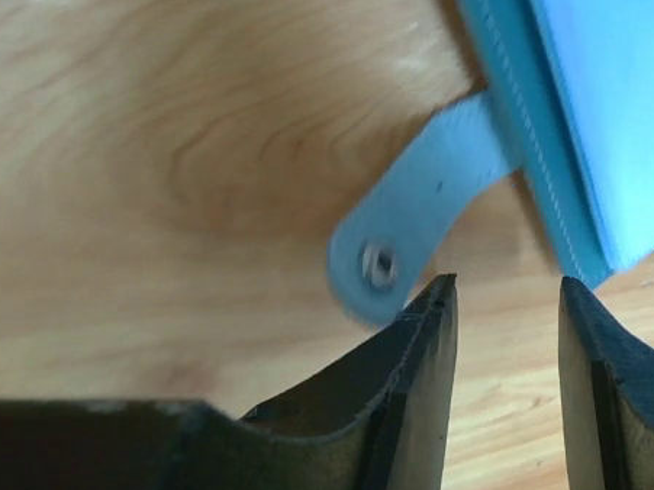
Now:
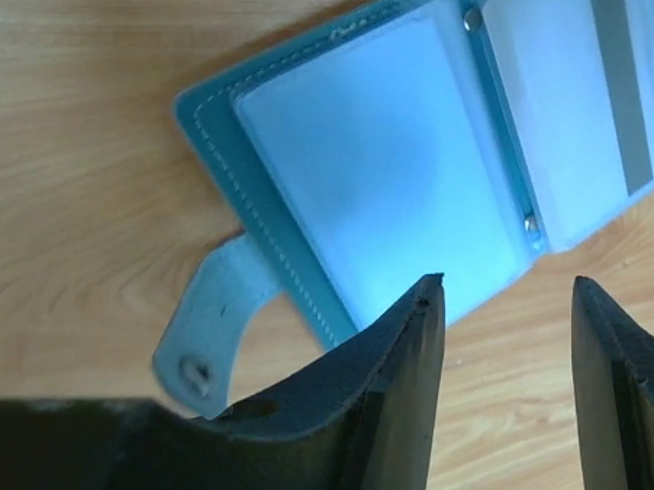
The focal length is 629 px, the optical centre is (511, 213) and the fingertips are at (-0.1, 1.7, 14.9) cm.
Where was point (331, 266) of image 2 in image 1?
[583, 139]
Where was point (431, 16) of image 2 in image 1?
out of view
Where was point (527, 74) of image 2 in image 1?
out of view
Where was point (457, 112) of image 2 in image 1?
out of view
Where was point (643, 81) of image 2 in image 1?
out of view
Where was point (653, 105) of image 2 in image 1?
out of view
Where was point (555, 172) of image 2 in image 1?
out of view
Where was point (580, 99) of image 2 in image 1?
out of view
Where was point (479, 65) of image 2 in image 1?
out of view
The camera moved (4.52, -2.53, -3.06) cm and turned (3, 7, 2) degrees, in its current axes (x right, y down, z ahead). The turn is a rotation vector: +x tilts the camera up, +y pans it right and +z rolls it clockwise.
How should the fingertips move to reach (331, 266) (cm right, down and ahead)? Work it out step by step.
Match in image 1: (583, 139)
Lens distortion: small
Without the rotation = (583, 139) rotated by (-3, -7, -2) degrees = (504, 172)
Parallax in x = 504 - 331 = 173 px
Pixels from centre = 504 - 511 = -7 px
Depth = (focal length * move right - pixels from centre * move ahead) / parallax = (629 * 4.52 - (-7) * (-3.06)) / 173 = (2843.08 - 21.42) / 173 = 2821.66 / 173 = 16.3 cm
Right of the camera = (x - centre x) * depth / focal length = (331 - 511) * 16.3 / 629 = -4.7 cm
Down from the camera = (y - centre y) * depth / focal length = (266 - 213) * 16.3 / 629 = 1.4 cm
From the fingertips = (right, down, depth) - fingertips = (-4.7, 1.4, 16.3) - (-0.1, 1.7, 14.9) = (-4.6, -0.3, 1.4) cm
If I closed now, would that point be between the fingertips? maybe
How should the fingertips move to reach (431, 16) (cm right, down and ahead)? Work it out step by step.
Match in image 1: out of view, so can't triangulate
Depth by eye ≈ 16.2 cm
Right of the camera = (x - centre x) * depth / focal length = (431 - 511) * 16.2 / 629 = -2.1 cm
Down from the camera = (y - centre y) * depth / focal length = (16 - 213) * 16.2 / 629 = -5.1 cm
From the fingertips = (right, down, depth) - fingertips = (-2.1, -5.1, 16.2) - (-0.1, 1.7, 14.9) = (-2.0, -6.8, 1.3) cm
If I closed now, would that point be between the fingertips? no
